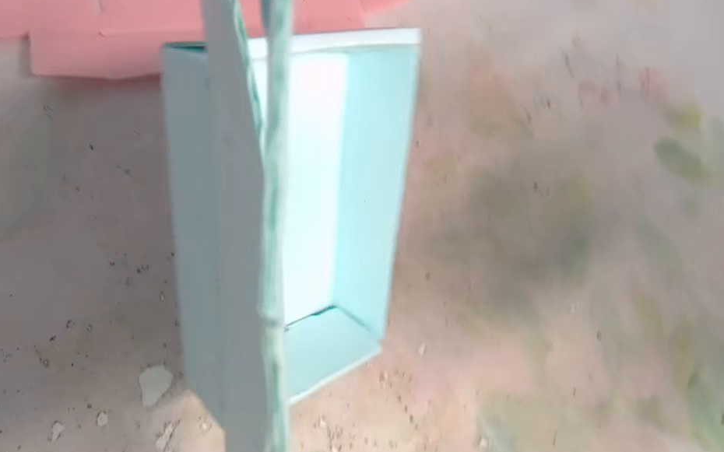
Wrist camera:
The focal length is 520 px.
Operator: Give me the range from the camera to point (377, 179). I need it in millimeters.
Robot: 262 millimeters
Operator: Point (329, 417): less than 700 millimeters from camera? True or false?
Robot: true
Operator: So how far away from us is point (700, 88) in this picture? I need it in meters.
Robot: 0.499 meters
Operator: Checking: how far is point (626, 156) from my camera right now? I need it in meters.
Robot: 0.446 meters
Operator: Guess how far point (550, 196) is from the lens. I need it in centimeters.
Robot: 41.0 centimeters
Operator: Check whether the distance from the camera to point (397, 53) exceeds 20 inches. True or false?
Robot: false
